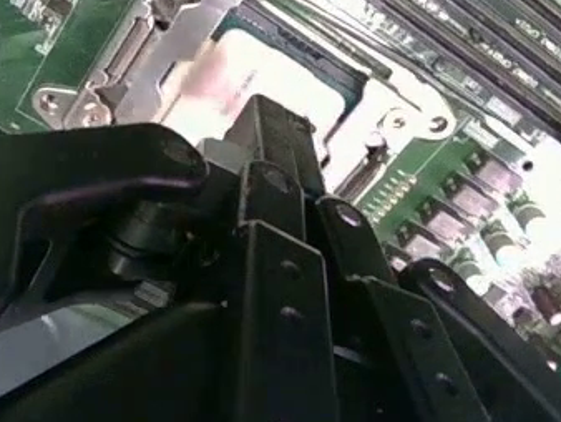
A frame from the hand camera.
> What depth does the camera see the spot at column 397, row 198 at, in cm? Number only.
20.4
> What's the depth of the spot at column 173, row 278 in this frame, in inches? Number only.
4.4
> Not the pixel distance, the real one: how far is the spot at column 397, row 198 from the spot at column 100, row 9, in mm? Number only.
103
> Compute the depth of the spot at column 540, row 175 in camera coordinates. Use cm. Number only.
20.4
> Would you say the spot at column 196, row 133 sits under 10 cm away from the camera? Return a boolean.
false
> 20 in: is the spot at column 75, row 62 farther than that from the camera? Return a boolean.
false
